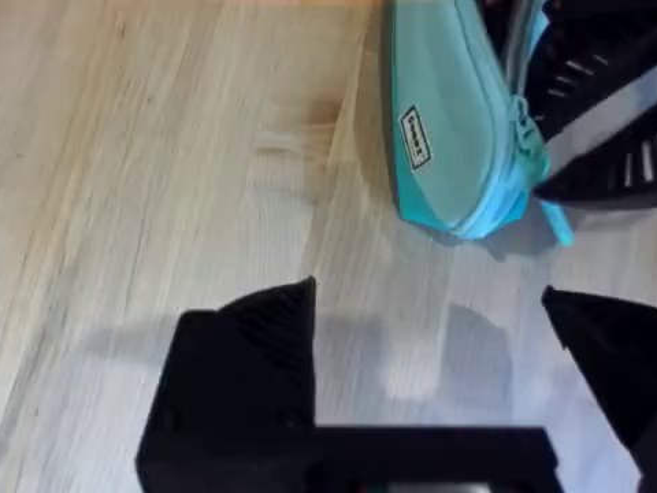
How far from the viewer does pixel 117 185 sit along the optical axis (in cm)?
30.1

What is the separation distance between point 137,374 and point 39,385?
0.054 meters

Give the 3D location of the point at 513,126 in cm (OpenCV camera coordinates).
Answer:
(8.7, -5.6, 23.7)

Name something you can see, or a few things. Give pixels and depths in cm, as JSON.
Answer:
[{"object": "small white tag", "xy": [415, 137], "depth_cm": 28.4}, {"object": "long soft teal-blue pouch", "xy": [453, 123], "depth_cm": 25.8}]

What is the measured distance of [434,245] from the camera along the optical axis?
12.52 inches

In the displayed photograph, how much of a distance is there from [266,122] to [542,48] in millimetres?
163

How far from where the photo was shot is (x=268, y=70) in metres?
0.325

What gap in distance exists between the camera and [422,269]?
12.38 inches

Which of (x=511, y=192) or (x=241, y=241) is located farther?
(x=241, y=241)

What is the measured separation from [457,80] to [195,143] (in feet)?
0.527

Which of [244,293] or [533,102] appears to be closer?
[533,102]

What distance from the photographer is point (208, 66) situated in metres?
0.320

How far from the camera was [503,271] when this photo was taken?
0.321 metres

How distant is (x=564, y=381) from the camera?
314 millimetres

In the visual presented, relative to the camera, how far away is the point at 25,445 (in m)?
0.272

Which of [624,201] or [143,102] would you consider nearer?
[624,201]

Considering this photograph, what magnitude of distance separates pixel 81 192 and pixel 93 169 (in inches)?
0.63

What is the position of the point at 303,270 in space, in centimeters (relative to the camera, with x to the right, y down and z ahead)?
(-1.6, 1.5, 30.5)
